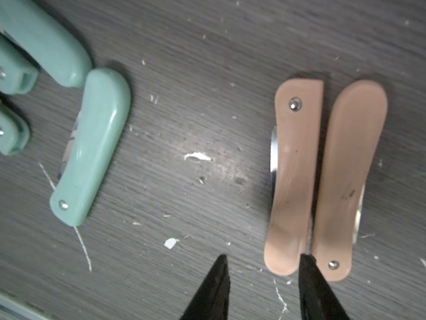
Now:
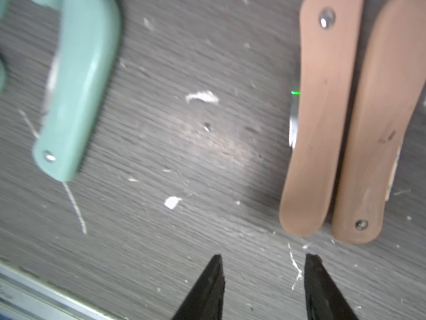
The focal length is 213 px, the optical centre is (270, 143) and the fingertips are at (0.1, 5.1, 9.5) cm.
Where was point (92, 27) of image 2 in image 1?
[107, 104]
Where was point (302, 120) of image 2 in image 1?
[279, 180]
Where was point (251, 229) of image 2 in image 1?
[241, 267]
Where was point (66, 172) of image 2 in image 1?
[78, 218]
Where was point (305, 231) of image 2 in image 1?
[287, 270]
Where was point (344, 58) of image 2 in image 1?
[310, 133]
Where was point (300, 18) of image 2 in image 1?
[275, 103]
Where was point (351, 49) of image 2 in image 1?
[315, 127]
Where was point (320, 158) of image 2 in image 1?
[296, 209]
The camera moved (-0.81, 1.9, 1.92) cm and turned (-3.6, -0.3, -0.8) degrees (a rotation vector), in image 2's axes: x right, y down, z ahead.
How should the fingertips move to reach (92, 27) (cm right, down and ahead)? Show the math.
Match in image 1: (107, 104)
Lens distortion: small
Corrected for the turn = (107, 104) rotated by (3.6, 0.3, 0.8) degrees = (107, 88)
Shift in y = 88 - 27 = 61 px
Pixels from centre = 88 - 143 = -55 px
Depth = (focal length * move down - pixels from centre * move ahead) / shift = (213 * 1.9 - (-55) * 1.92) / 61 = (404.7 - (-105.6)) / 61 = 510.3 / 61 = 8.4 cm
Right of the camera ~ -7.0 cm
Down from the camera ~ -4.3 cm
From the fingertips = (right, down, depth) - fingertips = (-7.0, -4.3, 8.4) - (0.1, 5.1, 9.5) = (-7.1, -9.4, -1.1) cm
Between the fingers? no
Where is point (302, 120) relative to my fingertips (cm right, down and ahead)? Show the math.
Match in image 1: (279, 180)
Lens distortion: small, but non-square pixels can throw off triangulation
Estimated depth ~ 8.8 cm
Right of the camera = (x - centre x) * depth / focal length = (302 - 270) * 8.8 / 213 = 1.3 cm
Down from the camera = (y - centre y) * depth / focal length = (120 - 143) * 8.8 / 213 = -1.0 cm
From the fingertips = (right, down, depth) - fingertips = (1.3, -1.0, 8.8) - (0.1, 5.1, 9.5) = (1.2, -6.1, -0.7) cm
Between the fingers? no
